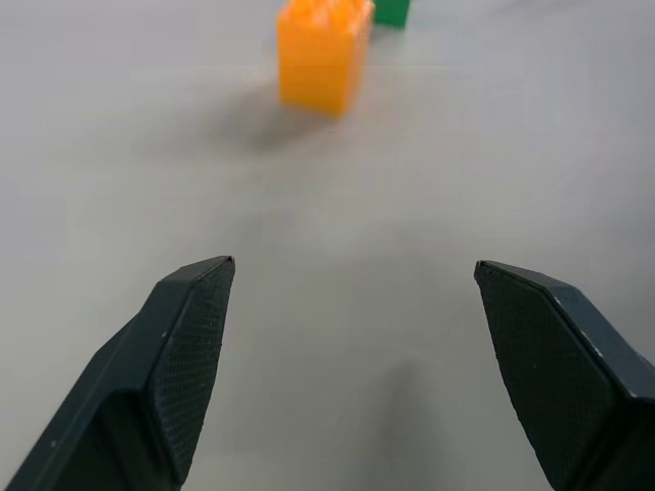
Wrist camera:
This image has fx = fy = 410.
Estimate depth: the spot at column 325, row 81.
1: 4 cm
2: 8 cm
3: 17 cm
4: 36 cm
3
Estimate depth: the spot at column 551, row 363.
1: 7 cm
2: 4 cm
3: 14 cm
1
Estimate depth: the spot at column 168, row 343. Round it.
6 cm
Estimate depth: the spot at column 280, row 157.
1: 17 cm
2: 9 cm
1
